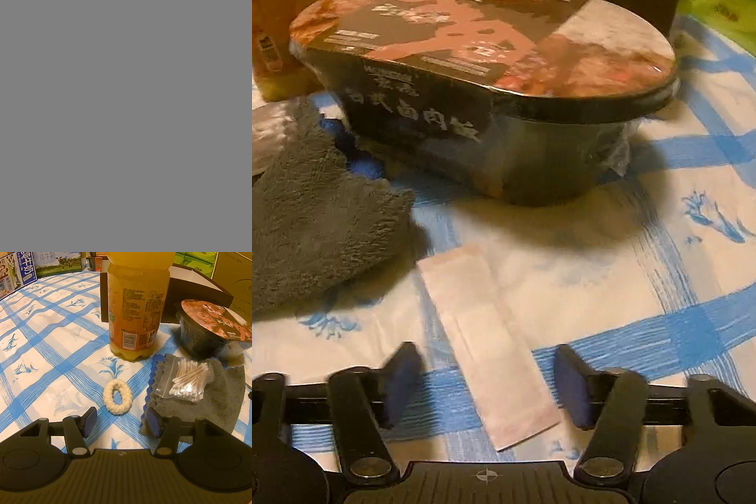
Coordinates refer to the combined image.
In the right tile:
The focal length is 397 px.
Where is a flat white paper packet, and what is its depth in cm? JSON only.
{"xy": [487, 347], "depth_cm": 16.3}
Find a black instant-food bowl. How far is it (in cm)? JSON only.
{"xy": [487, 88], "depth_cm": 13.0}
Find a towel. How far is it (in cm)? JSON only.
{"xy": [270, 231], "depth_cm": 17.3}
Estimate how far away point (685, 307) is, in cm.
17.3
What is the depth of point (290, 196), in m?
0.180
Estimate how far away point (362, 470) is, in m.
0.061
